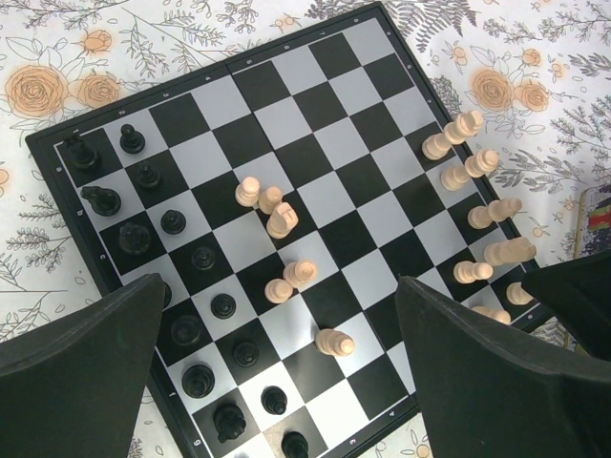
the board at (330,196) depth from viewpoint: 11.4 in.
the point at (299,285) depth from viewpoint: 10.2 in.
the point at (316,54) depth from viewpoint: 12.2 in.
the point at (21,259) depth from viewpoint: 9.9 in.
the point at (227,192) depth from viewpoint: 10.8 in.
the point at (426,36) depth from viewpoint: 14.0 in.
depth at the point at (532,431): 2.8 in.
